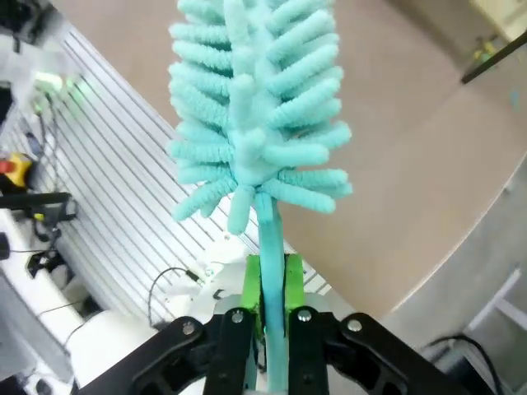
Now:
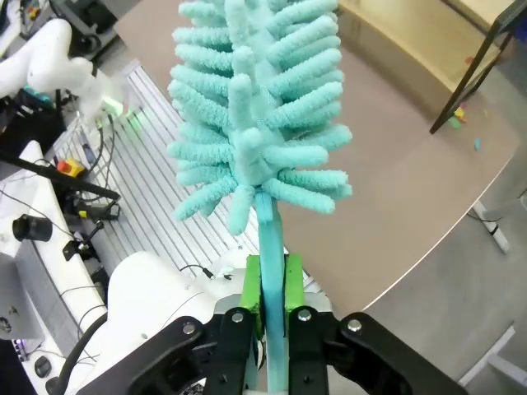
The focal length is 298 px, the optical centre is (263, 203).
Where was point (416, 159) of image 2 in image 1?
[448, 118]
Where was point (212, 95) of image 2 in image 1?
moved
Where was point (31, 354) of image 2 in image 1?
[30, 377]
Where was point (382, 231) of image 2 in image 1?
[411, 216]
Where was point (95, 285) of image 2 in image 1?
[70, 302]
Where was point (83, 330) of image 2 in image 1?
[69, 351]
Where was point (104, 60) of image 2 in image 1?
[47, 25]
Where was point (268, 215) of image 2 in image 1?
moved
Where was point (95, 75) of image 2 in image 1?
[18, 51]
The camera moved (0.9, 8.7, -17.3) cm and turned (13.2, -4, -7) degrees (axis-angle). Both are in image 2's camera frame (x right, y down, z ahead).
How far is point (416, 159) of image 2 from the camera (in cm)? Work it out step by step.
In image 1: (448, 118)
Lens distortion: too large to triangulate
Depth ≈ 56.5 cm
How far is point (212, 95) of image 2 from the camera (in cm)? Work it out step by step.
In image 1: it moved, so can't triangulate
Depth ≈ 10.5 cm
